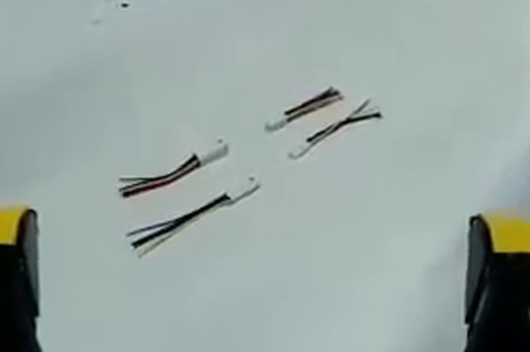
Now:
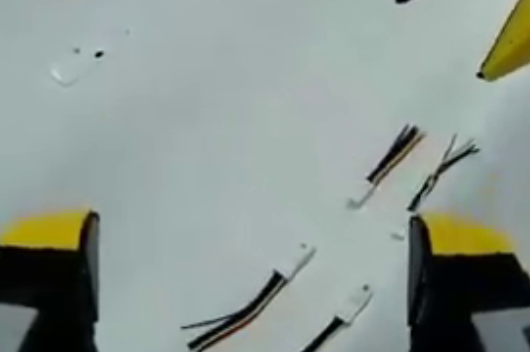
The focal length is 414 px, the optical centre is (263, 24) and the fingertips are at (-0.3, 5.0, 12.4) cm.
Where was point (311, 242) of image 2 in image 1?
[226, 141]
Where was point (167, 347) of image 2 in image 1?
[105, 189]
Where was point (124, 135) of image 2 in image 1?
[126, 60]
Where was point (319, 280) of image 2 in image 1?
[223, 168]
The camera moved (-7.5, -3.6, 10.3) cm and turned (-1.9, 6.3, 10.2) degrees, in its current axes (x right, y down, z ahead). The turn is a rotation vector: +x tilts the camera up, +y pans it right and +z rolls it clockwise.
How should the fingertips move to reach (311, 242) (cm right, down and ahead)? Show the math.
In image 1: (226, 141)
Lens distortion: noticeable, but triangulation still works here
Corrected for the turn = (226, 141) rotated by (1.9, -6.3, -10.2) degrees = (201, 137)
Disparity in x = 201 − 311 = -110 px
Pixels from centre = 201 − 263 = -62 px
Depth = (focal length × move right − pixels from centre × move ahead) ÷ disparity = (414 × (-7.5) − (-62) × 10.3) ÷ (-110) = (-3105 − (-638.6)) ÷ (-110) = -2466.4 ÷ (-110) = 22.4 cm
Right of the camera ≈ 2.9 cm
Down from the camera ≈ 13.2 cm
Offset = (right, down, depth) − fingertips = (2.9, 13.2, 22.4) − (-0.3, 5.0, 12.4) = (3.2, 8.2, 10.0) cm
Is that point where the fingertips would close? no
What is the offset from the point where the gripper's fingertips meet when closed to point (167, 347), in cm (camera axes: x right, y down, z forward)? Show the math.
In image 1: (105, 189)
Lens distortion: too large to triangulate
Depth ≈ 16.9 cm
Right of the camera ≈ -5.2 cm
Down from the camera ≈ 17.5 cm
Offset = (right, down, depth) − fingertips = (-5.2, 17.5, 16.9) − (-0.3, 5.0, 12.4) = (-4.9, 12.5, 4.5) cm
Is that point where the fingertips would close? no
